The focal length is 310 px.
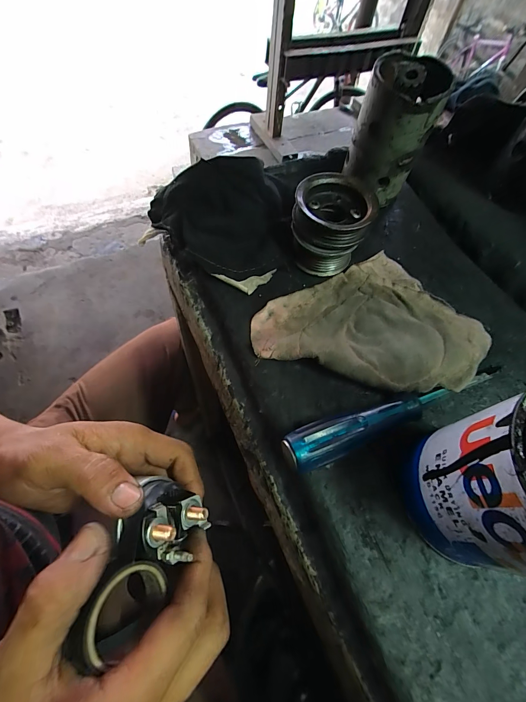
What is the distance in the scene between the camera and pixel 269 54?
203.7 centimetres

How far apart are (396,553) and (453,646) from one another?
0.050 m

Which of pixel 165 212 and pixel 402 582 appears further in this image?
pixel 165 212

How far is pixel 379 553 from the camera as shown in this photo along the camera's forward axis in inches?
7.46

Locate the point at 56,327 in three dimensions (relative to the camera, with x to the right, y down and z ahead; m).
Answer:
(-0.810, -0.091, 1.202)

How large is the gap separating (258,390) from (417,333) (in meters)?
0.136

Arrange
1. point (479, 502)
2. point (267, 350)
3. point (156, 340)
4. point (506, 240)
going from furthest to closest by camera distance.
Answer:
point (156, 340), point (506, 240), point (267, 350), point (479, 502)

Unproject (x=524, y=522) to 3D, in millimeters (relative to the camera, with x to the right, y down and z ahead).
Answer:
(103, 68, 121)

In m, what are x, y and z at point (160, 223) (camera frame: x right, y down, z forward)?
(-0.095, -0.118, 0.285)

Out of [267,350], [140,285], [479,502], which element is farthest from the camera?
[140,285]

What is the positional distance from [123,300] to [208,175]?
108.1 centimetres

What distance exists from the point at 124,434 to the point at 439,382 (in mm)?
235

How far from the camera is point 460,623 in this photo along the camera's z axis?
17.7 cm

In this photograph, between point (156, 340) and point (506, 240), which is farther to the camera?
point (156, 340)

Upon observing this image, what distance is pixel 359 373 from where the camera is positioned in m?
0.232

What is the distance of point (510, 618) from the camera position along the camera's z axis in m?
0.181

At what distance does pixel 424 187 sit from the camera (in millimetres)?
366

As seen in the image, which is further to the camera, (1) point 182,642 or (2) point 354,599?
(2) point 354,599

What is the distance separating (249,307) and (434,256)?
201mm

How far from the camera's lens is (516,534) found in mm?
128

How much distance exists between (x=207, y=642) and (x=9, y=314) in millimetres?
1465

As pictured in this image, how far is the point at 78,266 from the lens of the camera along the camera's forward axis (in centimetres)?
135.2

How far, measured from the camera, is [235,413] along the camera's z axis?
26.1cm
